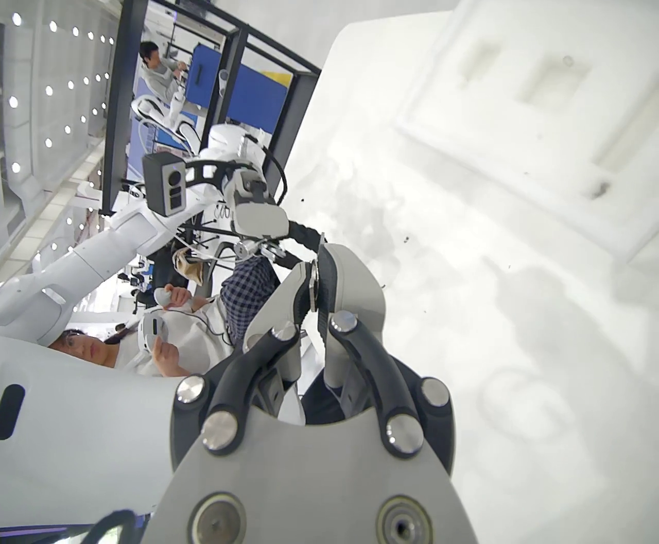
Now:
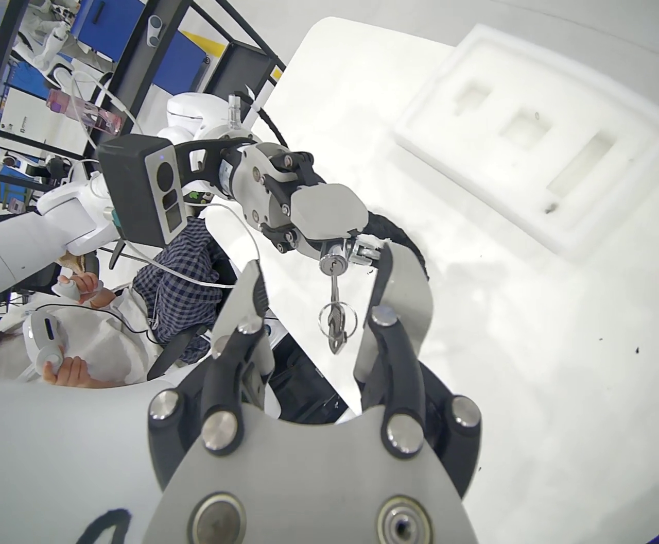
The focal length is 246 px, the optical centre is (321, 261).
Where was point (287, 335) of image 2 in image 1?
hidden
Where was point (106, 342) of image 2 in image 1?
[193, 341]
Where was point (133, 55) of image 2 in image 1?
[216, 104]
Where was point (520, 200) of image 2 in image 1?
[550, 184]
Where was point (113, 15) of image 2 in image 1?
[208, 75]
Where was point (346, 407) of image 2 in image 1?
hidden
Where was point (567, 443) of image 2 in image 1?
out of view
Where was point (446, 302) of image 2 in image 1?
[463, 325]
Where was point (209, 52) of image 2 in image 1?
hidden
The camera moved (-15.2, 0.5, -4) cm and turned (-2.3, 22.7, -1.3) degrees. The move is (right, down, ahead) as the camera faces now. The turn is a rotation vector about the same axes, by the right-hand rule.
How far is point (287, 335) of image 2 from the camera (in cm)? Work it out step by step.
In image 1: hidden, so can't triangulate
Estimated depth ≈ 83.1 cm
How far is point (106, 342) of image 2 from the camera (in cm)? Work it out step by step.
In image 1: (193, 341)
Lens distortion: too large to triangulate
Estimated depth ≈ 68.5 cm
